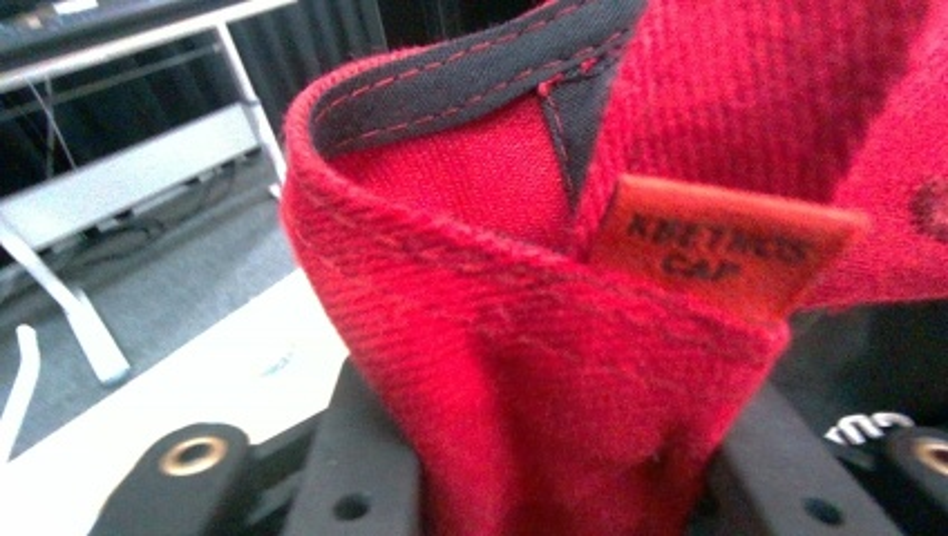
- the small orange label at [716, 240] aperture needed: 1.3 cm
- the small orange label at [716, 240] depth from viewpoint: 5.0 cm
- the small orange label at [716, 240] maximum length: 2.2 cm
